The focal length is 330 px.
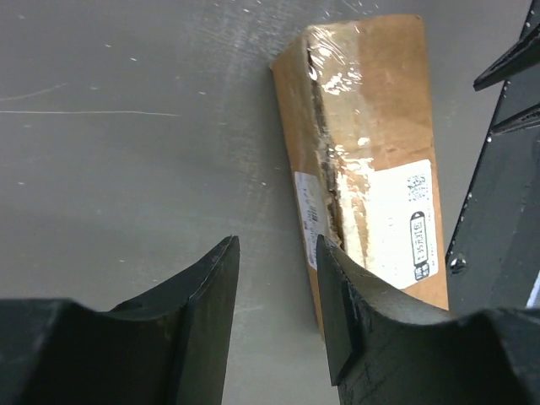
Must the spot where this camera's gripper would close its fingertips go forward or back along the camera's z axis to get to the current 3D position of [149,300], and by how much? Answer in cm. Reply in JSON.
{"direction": "back", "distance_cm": 7.1}

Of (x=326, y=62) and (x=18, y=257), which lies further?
(x=18, y=257)

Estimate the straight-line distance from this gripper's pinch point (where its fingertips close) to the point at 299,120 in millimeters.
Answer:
93

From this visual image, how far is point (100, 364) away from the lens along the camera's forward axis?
4.5 centimetres

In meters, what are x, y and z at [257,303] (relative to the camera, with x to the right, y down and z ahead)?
(-0.014, 0.082, 0.270)

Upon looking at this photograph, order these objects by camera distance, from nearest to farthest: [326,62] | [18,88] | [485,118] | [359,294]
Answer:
1. [359,294]
2. [326,62]
3. [18,88]
4. [485,118]

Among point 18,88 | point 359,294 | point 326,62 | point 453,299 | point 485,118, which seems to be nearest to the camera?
point 359,294

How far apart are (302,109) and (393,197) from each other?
7.5 cm

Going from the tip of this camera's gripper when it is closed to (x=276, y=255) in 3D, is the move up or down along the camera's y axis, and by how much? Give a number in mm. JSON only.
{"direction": "down", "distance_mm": 23}

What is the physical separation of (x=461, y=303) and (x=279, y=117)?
258mm

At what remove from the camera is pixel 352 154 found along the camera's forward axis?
0.607 ft

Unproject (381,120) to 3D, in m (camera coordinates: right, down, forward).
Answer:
(0.061, -0.047, 0.186)

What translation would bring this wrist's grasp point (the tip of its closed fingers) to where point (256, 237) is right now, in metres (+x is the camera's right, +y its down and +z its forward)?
(-0.015, 0.008, 0.110)

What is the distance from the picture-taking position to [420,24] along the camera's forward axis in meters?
0.18

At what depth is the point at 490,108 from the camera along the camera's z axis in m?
0.29

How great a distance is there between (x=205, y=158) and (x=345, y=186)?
10.5 cm

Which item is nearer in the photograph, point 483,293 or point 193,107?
point 193,107

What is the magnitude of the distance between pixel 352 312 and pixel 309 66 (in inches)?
5.40

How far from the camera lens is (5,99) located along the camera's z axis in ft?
0.65

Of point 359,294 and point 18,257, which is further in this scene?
point 18,257

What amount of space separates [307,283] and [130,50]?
21.7 cm

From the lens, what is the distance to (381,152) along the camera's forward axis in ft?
0.62

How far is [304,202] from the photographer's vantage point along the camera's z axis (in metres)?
0.24

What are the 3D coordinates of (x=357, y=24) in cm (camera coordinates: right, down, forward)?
(4.4, -9.5, 17.4)

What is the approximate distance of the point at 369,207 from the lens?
19.2 centimetres

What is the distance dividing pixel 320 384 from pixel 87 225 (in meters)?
0.24

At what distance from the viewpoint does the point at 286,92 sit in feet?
0.71
